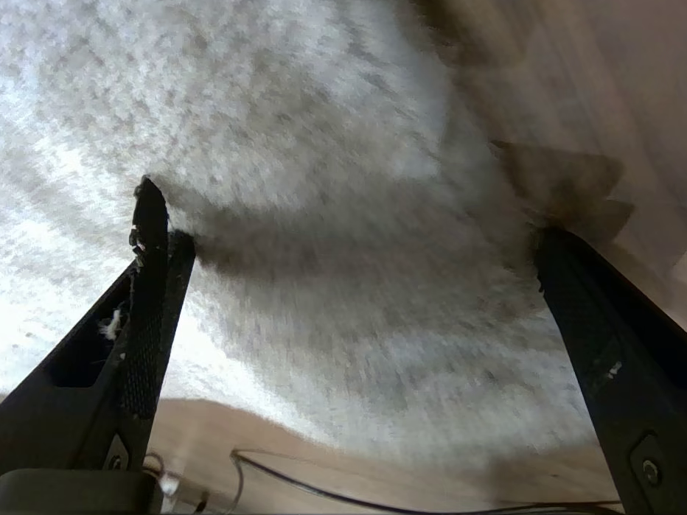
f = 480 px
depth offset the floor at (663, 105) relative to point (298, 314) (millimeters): -107
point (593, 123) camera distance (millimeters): 102
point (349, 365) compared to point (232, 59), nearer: point (232, 59)
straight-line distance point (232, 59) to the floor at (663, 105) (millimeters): 90
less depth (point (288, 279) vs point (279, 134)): point (279, 134)
